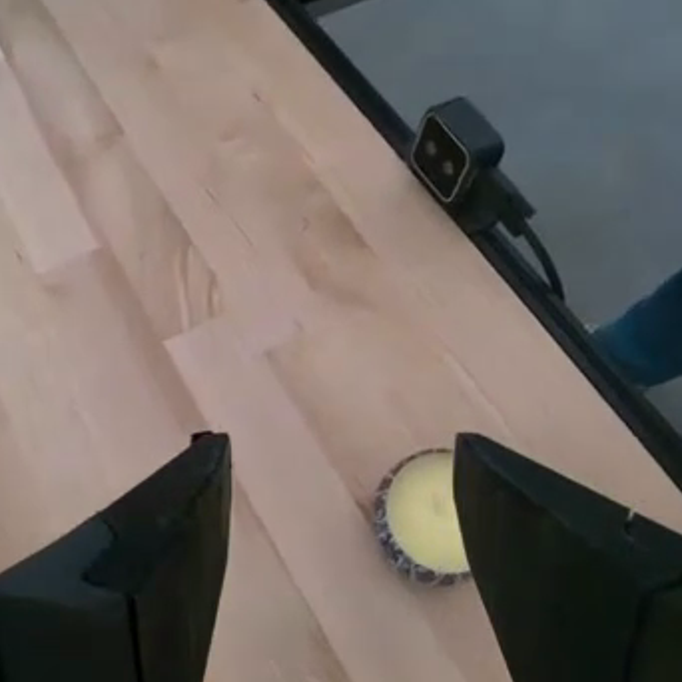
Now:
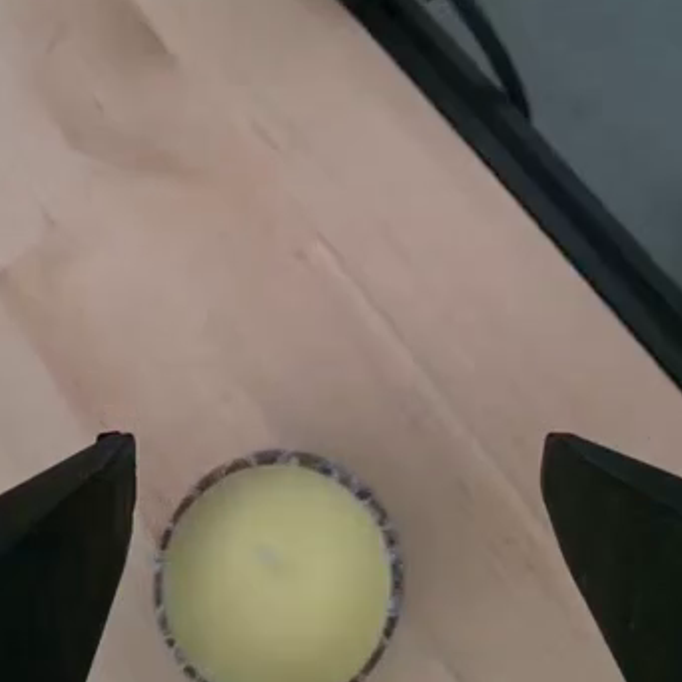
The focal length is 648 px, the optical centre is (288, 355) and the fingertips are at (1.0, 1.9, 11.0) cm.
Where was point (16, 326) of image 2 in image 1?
[278, 381]
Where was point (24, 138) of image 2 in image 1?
[284, 280]
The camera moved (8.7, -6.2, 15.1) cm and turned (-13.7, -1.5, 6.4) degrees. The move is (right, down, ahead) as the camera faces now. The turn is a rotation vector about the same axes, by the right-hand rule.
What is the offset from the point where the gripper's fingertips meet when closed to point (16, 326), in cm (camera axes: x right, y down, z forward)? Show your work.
In image 1: (278, 381)
Lens distortion: small
Without the rotation = (278, 381) rotated by (13.7, 1.5, -6.4) degrees = (289, 225)
Disparity in x = 289 - 16 = 273 px
Pixels from centre = 289 - 288 = 1 px
Depth = (focal length * move right - pixels from centre * move ahead) / disparity = (648 * 8.7 - 1 * 15.1) / 273 = (5637.6 - 15.1) / 273 = 5622.5 / 273 = 20.6 cm
Right of the camera = (x - centre x) * depth / focal length = (16 - 288) * 20.6 / 648 = -8.6 cm
Down from the camera = (y - centre y) * depth / focal length = (326 - 355) * 20.6 / 648 = -0.9 cm
From the fingertips = (right, down, depth) - fingertips = (-8.6, -0.9, 20.6) - (1.0, 1.9, 11.0) = (-9.6, -2.8, 9.6) cm
Is that point where the fingertips would close? no
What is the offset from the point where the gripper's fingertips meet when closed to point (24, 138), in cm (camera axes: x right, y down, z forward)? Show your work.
In image 1: (284, 280)
Lens distortion: small
Without the rotation = (284, 280) rotated by (13.7, 1.5, -6.4) degrees = (283, 116)
Disparity in x = 283 - 24 = 259 px
Pixels from centre = 283 - 288 = -5 px
Depth = (focal length * move right - pixels from centre * move ahead) / disparity = (648 * 8.7 - (-5) * 15.1) / 259 = (5637.6 - (-75.5)) / 259 = 5713.1 / 259 = 22.1 cm
Right of the camera = (x - centre x) * depth / focal length = (24 - 288) * 22.1 / 648 = -9.0 cm
Down from the camera = (y - centre y) * depth / focal length = (138 - 355) * 22.1 / 648 = -7.4 cm
From the fingertips = (right, down, depth) - fingertips = (-9.0, -7.4, 22.1) - (1.0, 1.9, 11.0) = (-10.0, -9.3, 11.1) cm
Is that point where the fingertips would close? no
